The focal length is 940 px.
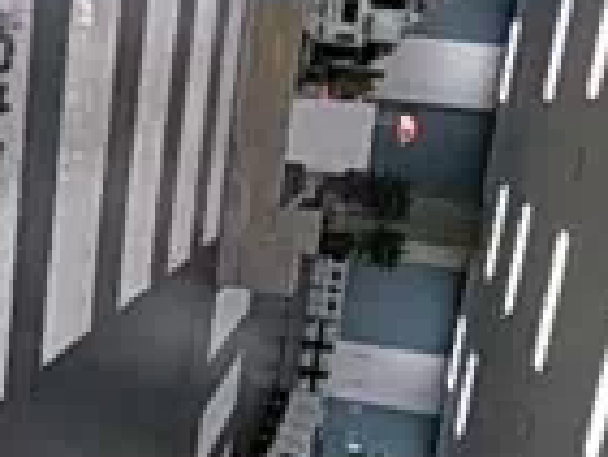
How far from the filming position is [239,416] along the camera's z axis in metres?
9.511

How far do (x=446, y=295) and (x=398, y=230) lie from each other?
3.833ft

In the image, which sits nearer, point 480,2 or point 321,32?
point 321,32

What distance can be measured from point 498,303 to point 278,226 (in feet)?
14.878

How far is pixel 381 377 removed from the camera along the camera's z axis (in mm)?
14301

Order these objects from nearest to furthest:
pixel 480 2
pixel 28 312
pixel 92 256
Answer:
pixel 28 312 < pixel 92 256 < pixel 480 2

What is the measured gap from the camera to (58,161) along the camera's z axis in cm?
306.3

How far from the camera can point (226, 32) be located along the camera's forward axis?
18.710 ft

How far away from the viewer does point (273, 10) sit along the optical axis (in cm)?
715.3

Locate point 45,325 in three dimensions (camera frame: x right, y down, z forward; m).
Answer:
(-0.900, 0.336, 3.147)

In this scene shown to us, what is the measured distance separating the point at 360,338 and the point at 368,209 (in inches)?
76.18

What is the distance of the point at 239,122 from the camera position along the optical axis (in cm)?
677.0

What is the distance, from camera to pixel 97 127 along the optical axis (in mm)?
3445

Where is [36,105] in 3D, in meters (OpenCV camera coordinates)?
(-0.818, -0.379, 2.794)

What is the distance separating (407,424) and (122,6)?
1158.0 cm

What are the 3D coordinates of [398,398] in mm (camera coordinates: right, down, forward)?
(1340, 2548, 14269)

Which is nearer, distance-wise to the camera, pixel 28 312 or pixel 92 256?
pixel 28 312

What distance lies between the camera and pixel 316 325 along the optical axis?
14359mm

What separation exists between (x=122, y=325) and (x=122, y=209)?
613 millimetres

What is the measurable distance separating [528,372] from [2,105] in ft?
24.322

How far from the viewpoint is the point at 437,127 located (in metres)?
14.118

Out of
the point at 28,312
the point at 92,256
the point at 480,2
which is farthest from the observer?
the point at 480,2
